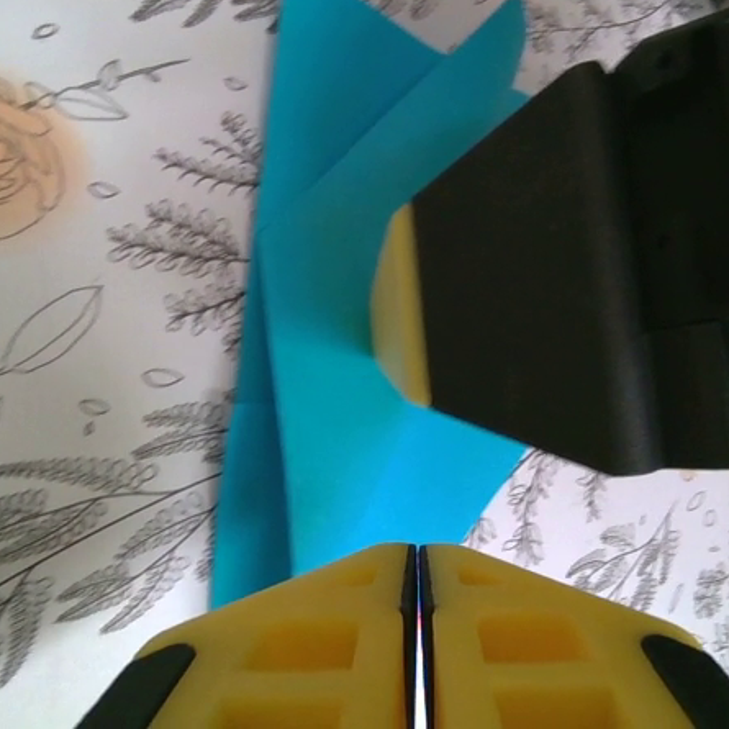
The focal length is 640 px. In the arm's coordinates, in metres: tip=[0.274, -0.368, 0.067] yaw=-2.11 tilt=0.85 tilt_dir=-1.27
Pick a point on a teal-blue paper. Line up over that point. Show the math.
Teal-blue paper: pixel (341, 467)
Where the gripper would land: (276, 529)
Gap right in the picture: about 0.015 m
Gap up in the picture: about 0.012 m
Picture right, in the arm's axes = (cos(yaw), sin(yaw)) = (cos(-2.11), sin(-2.11)) = (-0.513, -0.858)
Picture up, in the arm's axes = (-sin(yaw), cos(yaw)) = (0.858, -0.513)
Move = gap right * picture right + gap up * picture up = 0.015 * (-0.513, -0.858) + 0.012 * (0.858, -0.513) = (0.003, -0.019) m
Target = tip + move = (0.274, -0.368) + (0.003, -0.019) = (0.277, -0.387) m
Distance to move = sqrt(0.003^2 + (-0.019)^2) = 0.019 m
Lined up before moving (within 0.02 m)? 0.019 < 0.02, so yes
